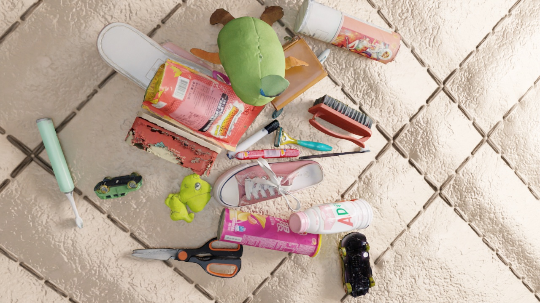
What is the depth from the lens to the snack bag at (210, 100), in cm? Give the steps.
Edges: (151, 79), (248, 128)
Physical size parallel to the image plane ≈ 20.3 cm
Apparent size = √((248 - 151)² + (128 - 79)²) = 109 px
Focal length ≈ 390 px
Distance = focal length × physical size / apparent size = 390 × 20.3 / 109 = 72.6 cm
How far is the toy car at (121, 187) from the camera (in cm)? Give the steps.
Edges: (93, 190), (142, 182)
Physical size parallel to the image plane ≈ 9.6 cm
Apparent size = √((142 - 93)² + (190 - 182)²) = 50 px
Distance = focal length × physical size / apparent size = 390 × 9.6 / 50 = 74.9 cm
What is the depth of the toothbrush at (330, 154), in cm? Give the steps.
Edges: (299, 158), (368, 148)
Physical size parallel to the image plane ≈ 15.3 cm
Apparent size = √((368 - 299)² + (158 - 148)²) = 70 px
Distance = focal length × physical size / apparent size = 390 × 15.3 / 70 = 85.2 cm
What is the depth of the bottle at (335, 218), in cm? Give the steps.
Edges: (288, 223), (372, 212)
Physical size parallel to the image plane ≈ 17.7 cm
Apparent size = √((372 - 288)² + (223 - 212)²) = 85 px
Distance = focal length × physical size / apparent size = 390 × 17.7 / 85 = 81.2 cm
